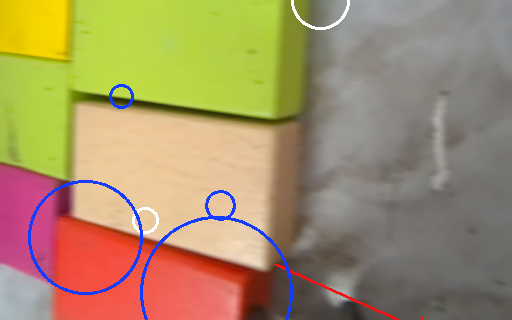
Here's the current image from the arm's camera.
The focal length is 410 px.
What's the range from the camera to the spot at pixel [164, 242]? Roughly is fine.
Approx. 0.11m.
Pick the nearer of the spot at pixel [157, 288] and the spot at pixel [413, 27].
The spot at pixel [413, 27].
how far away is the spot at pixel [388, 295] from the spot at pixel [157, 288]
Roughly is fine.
Approx. 0.05m.
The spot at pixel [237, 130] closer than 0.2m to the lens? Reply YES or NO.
YES.
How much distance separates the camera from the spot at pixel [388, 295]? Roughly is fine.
Approx. 0.10m.
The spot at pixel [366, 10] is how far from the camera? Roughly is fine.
Approx. 0.09m.
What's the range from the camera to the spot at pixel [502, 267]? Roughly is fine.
Approx. 0.08m.
